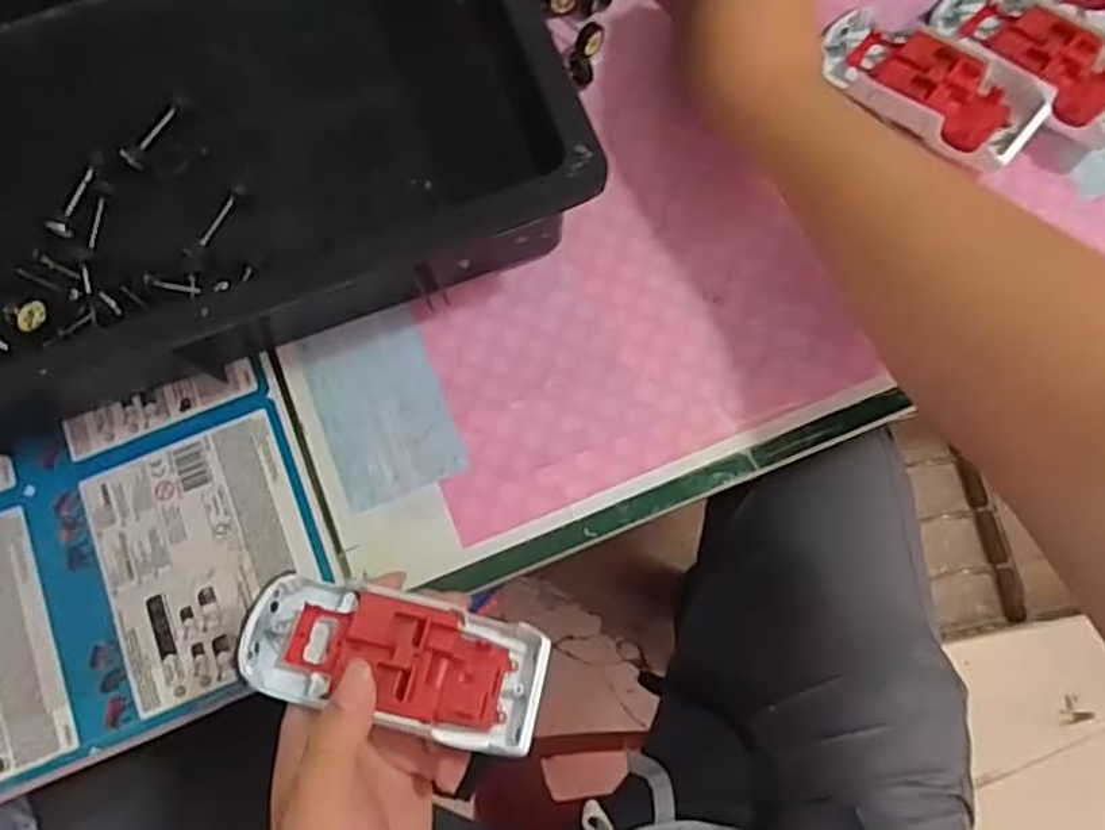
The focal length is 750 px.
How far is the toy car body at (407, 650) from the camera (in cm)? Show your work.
Opposite edges: (243, 618), (541, 699)
Actual span ≈ 13.6 cm
Apparent span = √((541 − 243)² + (699 − 618)²) = 309 px
Depth = focal length × actual span ÷ apparent span = 750 × 13.6 ÷ 309 = 33.0 cm
